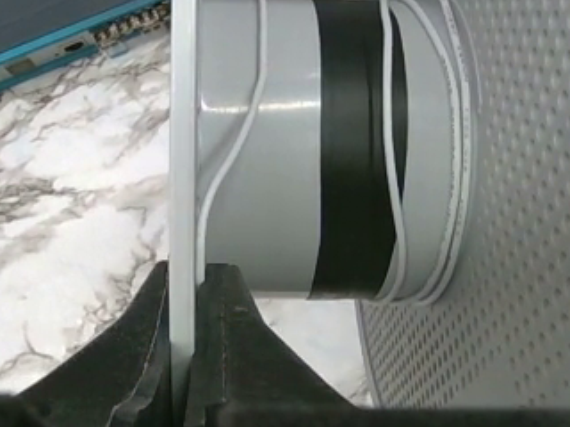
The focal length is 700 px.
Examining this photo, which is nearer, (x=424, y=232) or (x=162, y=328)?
(x=162, y=328)

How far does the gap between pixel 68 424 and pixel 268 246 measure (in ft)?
0.303

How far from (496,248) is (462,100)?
0.104 ft

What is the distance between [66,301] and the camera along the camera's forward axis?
1.385 ft

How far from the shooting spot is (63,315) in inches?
16.57

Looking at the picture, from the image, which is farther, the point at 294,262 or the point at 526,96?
the point at 294,262

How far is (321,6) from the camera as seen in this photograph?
156 millimetres

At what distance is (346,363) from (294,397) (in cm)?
34.6

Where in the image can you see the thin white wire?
(464,141)

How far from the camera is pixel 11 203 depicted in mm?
431

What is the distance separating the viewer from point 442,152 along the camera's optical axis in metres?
0.150

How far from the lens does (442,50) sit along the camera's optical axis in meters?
0.151

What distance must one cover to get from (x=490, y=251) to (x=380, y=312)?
2.50 inches

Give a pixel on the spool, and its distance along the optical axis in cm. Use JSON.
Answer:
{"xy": [512, 79], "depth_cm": 13.4}

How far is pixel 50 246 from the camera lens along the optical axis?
427mm

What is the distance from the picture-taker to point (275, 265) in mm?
161

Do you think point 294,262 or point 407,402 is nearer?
point 294,262

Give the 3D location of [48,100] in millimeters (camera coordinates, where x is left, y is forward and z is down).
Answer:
(153, 439, -73)

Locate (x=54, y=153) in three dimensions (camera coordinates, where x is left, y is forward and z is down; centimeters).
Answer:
(14.7, 43.5, -3.8)
